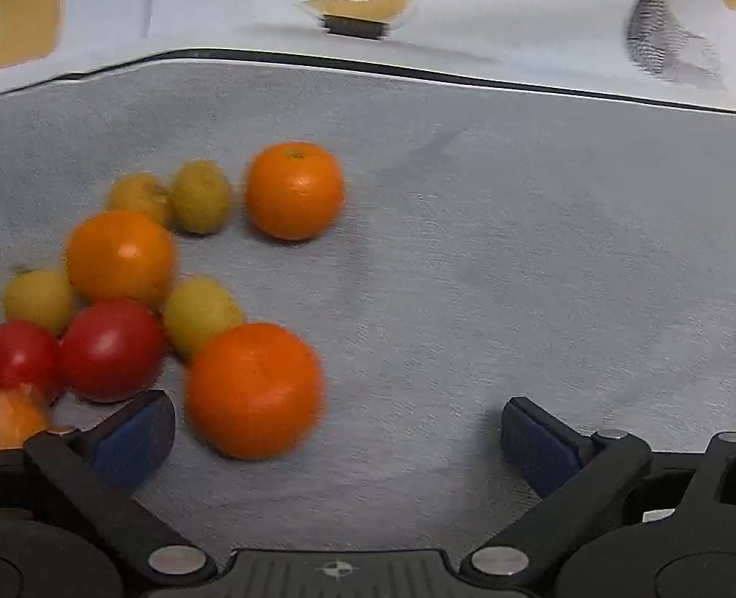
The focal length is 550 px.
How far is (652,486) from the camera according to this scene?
81 millimetres

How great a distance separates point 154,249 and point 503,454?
0.411ft

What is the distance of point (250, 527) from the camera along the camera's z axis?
128 millimetres

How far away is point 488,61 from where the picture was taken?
0.28m

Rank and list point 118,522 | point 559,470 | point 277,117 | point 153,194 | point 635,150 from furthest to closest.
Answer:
point 635,150 > point 277,117 > point 153,194 > point 559,470 > point 118,522

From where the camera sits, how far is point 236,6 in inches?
12.11

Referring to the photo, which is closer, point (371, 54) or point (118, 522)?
point (118, 522)

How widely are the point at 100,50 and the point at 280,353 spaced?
0.921 ft

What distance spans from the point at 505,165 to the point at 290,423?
154 millimetres

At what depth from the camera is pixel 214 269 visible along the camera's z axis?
0.620ft

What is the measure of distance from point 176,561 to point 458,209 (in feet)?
0.59

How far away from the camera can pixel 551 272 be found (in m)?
0.19

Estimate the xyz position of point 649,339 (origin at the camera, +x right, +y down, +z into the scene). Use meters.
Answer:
(0.098, 0.015, 0.173)

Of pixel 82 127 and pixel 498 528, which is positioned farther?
pixel 82 127

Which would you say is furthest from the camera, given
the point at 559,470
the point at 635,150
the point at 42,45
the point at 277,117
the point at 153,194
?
the point at 42,45

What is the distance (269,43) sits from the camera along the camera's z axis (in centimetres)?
23.4

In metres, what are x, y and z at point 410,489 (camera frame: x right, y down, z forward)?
(0.011, 0.049, 0.137)

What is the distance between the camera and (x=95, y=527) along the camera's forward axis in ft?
0.20

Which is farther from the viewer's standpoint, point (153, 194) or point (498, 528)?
point (153, 194)

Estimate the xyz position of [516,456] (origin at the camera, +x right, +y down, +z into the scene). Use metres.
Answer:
(0.039, 0.041, 0.137)

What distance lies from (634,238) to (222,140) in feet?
0.58

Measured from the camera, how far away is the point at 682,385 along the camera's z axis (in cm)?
16.0

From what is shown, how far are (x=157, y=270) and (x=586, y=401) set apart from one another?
0.465 ft
